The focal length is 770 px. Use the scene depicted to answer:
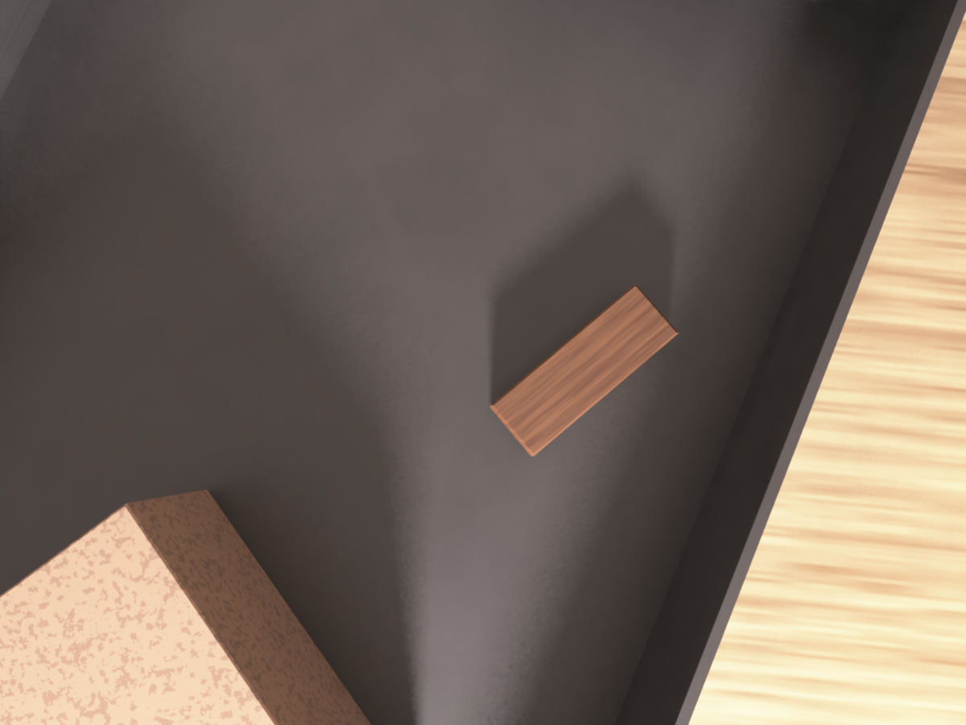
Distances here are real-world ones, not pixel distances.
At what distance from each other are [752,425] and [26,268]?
34.8 centimetres

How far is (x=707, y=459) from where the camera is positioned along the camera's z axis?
0.36 m

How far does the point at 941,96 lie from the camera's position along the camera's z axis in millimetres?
379

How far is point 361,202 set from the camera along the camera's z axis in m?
0.37

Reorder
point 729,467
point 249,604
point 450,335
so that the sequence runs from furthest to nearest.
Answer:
point 450,335
point 729,467
point 249,604

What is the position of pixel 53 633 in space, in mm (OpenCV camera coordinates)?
(-154, 97, 275)

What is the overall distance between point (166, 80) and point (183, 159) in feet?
0.14

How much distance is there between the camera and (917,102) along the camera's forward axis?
30.2 centimetres

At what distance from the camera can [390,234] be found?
372mm

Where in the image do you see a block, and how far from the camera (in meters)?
(584, 370), 0.340 meters

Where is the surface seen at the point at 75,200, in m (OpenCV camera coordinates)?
(-0.199, -0.079, 0.375)

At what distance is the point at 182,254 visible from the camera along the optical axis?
0.37 m

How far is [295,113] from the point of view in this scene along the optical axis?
379mm

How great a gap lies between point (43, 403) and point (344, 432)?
0.14m

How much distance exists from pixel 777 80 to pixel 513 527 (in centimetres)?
25.2

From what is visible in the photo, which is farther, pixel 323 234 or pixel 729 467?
pixel 323 234

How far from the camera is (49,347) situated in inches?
14.50

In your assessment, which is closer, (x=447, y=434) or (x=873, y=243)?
(x=873, y=243)
